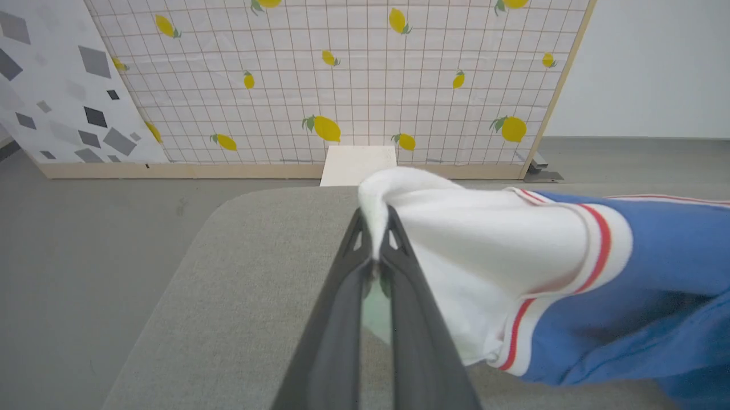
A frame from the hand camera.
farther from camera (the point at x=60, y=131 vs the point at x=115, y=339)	point at x=60, y=131
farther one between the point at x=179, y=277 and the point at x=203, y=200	point at x=203, y=200
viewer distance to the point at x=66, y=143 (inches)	34.5
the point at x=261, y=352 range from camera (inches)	9.7
